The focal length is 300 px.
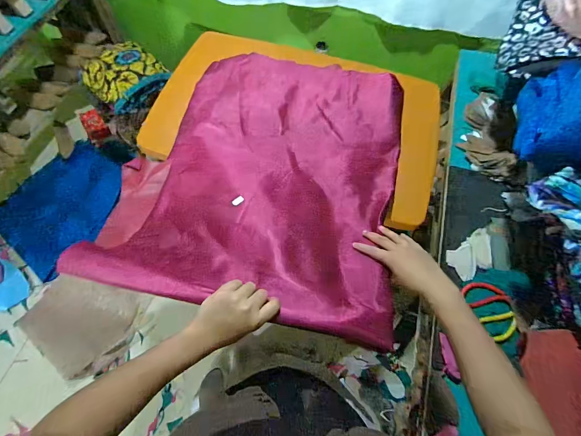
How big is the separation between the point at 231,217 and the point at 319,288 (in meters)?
0.211

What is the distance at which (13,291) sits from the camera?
1.212 meters

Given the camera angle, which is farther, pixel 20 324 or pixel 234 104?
pixel 20 324

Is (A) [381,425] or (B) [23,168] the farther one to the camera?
(B) [23,168]

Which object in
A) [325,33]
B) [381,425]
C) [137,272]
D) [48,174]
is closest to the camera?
[137,272]

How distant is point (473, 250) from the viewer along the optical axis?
2.570 ft

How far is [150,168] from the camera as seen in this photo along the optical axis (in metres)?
0.691

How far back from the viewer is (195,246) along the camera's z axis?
0.531m

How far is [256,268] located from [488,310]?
1.817 ft

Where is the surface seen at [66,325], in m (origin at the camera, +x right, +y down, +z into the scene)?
(-0.923, 0.440, 1.191)

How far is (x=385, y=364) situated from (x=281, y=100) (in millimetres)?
1048

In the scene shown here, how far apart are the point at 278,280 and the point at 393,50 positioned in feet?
3.682

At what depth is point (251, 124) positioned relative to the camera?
774mm

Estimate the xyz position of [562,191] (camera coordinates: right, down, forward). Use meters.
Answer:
(0.419, -0.042, 0.502)

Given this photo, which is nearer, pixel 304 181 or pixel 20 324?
pixel 304 181

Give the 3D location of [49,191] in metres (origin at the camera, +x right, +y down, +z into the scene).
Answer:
(-1.193, -0.133, 1.410)

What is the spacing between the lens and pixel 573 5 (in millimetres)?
621

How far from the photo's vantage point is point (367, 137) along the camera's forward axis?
790 millimetres

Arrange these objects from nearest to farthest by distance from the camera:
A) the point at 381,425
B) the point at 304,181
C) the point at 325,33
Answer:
1. the point at 304,181
2. the point at 381,425
3. the point at 325,33

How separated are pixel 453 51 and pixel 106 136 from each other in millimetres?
1584

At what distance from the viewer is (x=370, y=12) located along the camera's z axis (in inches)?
43.68

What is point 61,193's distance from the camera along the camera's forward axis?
4.663ft

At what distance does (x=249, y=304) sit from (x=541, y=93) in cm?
67.5
